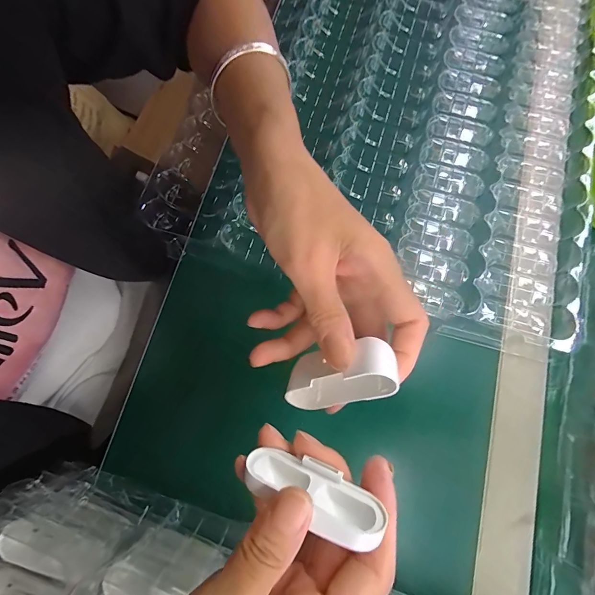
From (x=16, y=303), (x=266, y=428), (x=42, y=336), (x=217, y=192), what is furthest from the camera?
(x=217, y=192)

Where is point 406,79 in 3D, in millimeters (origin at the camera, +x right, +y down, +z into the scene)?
(120, -239, 380)

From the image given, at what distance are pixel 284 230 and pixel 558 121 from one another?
36.4cm

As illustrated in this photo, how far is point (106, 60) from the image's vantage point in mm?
251

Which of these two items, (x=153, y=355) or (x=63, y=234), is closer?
(x=63, y=234)

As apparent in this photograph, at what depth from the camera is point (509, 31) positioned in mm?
389

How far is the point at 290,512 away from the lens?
0.451 ft

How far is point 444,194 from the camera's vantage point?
0.34m

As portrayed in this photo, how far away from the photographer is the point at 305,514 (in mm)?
137

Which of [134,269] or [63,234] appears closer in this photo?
[63,234]

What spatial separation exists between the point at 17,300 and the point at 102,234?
7.6cm

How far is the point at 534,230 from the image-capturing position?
326mm

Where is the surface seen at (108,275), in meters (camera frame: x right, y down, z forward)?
(-0.164, -0.019, 0.299)

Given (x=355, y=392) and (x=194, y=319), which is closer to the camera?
(x=355, y=392)

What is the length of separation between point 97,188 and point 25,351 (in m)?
0.13

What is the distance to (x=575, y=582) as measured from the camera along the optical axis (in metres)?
0.25

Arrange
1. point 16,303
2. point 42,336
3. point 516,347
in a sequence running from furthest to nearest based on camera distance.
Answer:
1. point 516,347
2. point 42,336
3. point 16,303

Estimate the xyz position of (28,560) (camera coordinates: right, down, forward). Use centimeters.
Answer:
(-17.1, 16.7, 22.1)

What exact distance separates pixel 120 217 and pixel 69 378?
0.16 metres

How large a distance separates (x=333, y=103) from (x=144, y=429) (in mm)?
369

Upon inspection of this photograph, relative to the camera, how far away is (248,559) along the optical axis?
134mm

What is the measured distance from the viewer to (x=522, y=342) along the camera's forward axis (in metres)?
0.30

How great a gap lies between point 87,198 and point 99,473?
0.21 meters
